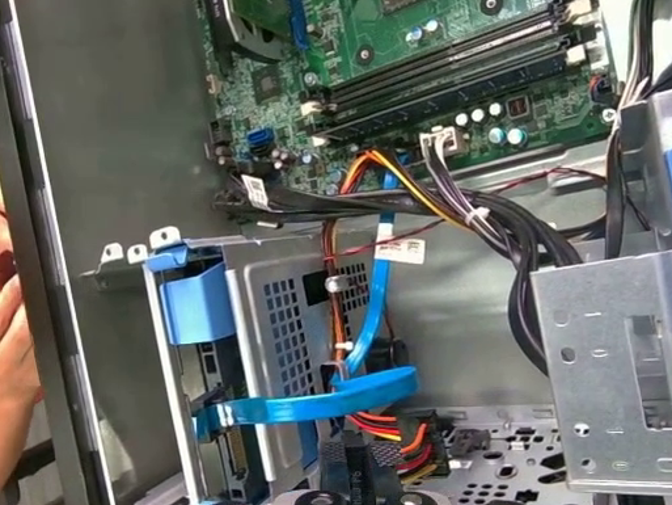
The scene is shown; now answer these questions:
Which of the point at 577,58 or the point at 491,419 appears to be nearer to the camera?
the point at 577,58

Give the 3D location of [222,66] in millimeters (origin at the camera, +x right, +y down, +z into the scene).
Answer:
(-79, -128, 360)

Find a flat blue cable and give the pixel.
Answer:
(360, 340)

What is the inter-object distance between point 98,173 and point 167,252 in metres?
0.086

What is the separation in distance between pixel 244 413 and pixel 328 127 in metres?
0.179

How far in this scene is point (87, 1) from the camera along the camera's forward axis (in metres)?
0.278

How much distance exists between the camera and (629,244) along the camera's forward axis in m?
0.206

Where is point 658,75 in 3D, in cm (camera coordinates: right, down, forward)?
(15.3, -8.4, 25.0)

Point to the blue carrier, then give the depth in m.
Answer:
(194, 303), 0.207 m

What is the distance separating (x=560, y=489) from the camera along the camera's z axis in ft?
0.720

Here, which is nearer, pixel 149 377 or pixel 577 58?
pixel 577 58

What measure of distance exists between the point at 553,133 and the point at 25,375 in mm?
489

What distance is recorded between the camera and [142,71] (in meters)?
0.313

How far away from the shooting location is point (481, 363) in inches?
12.33

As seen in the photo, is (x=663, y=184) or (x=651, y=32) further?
(x=651, y=32)

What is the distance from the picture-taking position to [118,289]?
0.266 meters

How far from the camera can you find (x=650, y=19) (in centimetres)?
24.5

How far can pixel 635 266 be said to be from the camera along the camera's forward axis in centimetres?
12.8

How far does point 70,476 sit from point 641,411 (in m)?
0.231
